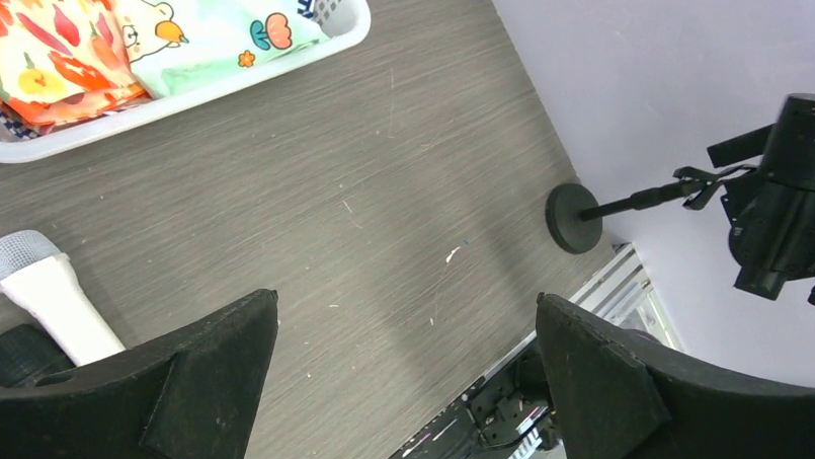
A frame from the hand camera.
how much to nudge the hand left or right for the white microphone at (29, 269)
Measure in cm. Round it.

left: 29 cm

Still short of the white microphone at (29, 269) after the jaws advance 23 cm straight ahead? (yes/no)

no

